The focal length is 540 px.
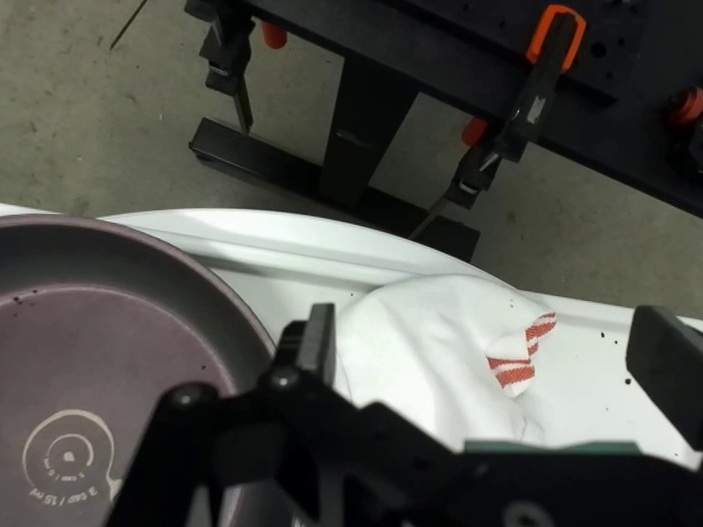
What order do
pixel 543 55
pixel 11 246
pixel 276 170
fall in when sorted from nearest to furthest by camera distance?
1. pixel 543 55
2. pixel 11 246
3. pixel 276 170

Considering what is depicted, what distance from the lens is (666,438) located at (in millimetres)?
403

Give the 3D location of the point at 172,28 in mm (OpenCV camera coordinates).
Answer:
(-406, -537, 1251)

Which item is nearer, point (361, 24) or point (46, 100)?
point (361, 24)

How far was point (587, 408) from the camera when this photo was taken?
1.316 feet

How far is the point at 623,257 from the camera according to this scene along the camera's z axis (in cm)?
124.8

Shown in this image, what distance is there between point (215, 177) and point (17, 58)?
49.6 cm

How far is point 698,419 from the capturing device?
0.411 feet

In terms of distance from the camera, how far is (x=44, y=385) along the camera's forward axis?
14.98 inches

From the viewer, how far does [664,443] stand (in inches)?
15.81

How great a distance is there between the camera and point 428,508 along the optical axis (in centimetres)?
7.6

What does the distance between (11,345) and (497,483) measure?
1.310 ft

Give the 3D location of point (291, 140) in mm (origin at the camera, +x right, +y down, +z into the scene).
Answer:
(-134, -278, 1229)

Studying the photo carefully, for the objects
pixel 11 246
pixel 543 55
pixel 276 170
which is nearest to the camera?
pixel 543 55

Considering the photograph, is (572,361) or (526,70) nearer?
(526,70)

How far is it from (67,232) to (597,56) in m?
0.372

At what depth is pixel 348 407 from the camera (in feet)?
0.338

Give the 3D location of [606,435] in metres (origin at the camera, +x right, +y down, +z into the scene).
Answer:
(0.195, 0.131, 0.399)

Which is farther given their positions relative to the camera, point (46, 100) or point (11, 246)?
point (46, 100)

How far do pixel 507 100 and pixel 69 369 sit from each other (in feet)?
1.155

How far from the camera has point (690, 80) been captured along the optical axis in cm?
36.2

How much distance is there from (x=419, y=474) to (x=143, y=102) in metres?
1.303

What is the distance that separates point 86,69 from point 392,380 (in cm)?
118.1
